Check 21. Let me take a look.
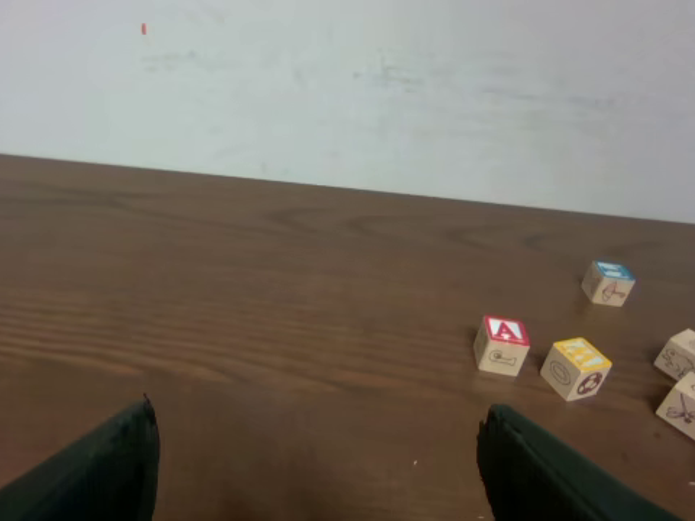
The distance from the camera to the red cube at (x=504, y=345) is 0.343 m.
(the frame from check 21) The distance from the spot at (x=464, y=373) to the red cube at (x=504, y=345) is 0.036 m.
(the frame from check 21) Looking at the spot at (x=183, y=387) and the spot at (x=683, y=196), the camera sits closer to the spot at (x=183, y=387).
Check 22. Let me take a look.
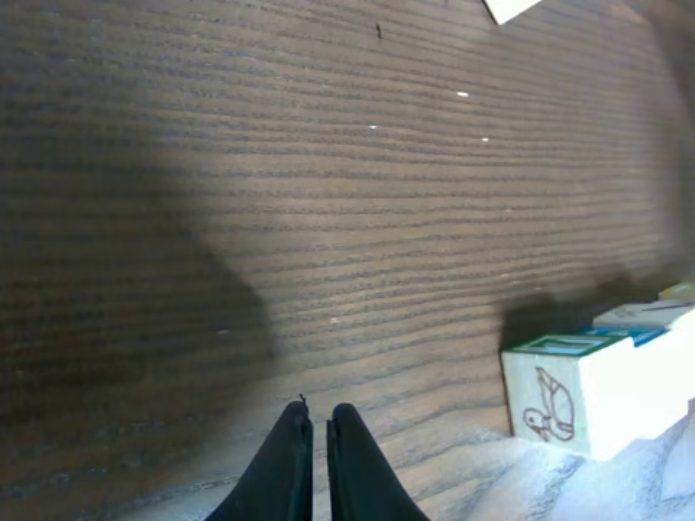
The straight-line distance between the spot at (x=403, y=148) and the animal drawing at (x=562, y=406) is 0.094 m.
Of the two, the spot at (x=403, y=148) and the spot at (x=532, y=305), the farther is the spot at (x=532, y=305).
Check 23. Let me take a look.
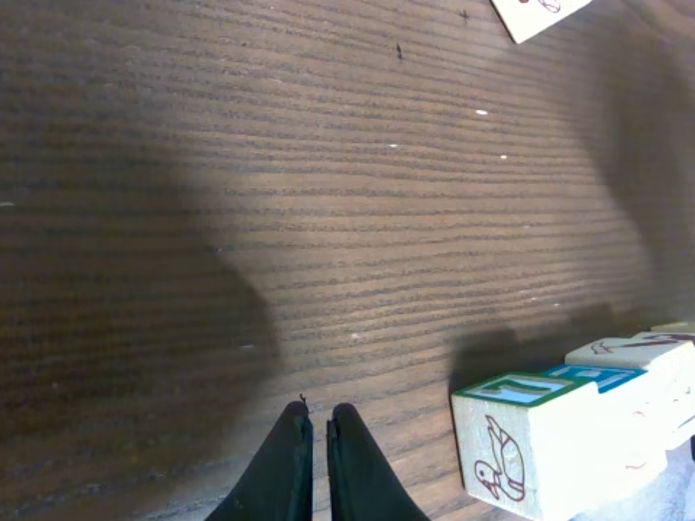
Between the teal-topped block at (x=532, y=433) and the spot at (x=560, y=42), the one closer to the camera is the teal-topped block at (x=532, y=433).
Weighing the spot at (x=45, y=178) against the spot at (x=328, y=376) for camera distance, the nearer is the spot at (x=45, y=178).
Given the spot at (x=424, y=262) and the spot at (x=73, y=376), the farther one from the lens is the spot at (x=424, y=262).
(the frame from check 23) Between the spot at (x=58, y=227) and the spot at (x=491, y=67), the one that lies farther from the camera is the spot at (x=491, y=67).
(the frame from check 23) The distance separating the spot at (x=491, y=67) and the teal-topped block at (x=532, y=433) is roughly 0.126 m.
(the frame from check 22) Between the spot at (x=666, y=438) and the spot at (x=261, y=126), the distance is 0.231 m.
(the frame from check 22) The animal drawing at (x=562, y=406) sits 0.149 m from the camera.
